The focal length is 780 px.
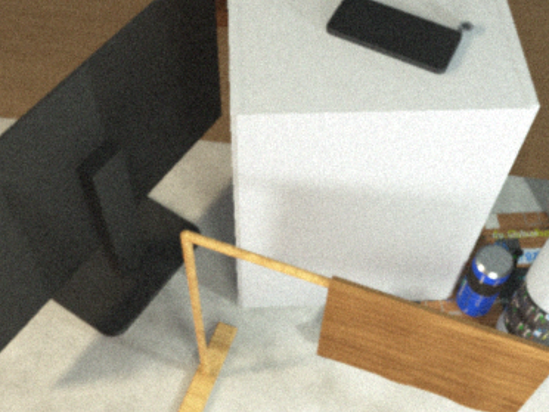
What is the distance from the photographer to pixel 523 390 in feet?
2.539

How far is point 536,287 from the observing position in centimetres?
99.2

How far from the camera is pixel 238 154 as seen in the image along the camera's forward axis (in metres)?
0.841

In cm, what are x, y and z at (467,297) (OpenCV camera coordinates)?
(28.2, 13.4, 113.2)

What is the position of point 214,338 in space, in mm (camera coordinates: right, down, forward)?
(-86, 191, 1131)

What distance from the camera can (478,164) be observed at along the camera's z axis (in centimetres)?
87.9

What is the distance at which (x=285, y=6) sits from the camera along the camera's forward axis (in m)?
0.870

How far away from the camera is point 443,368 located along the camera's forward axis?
79.8cm

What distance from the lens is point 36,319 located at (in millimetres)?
1155

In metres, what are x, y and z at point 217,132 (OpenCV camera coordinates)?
(-0.160, -0.209, 2.191)

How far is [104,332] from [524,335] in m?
0.597

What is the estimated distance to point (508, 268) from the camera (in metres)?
1.060

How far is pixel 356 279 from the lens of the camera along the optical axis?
111.0cm
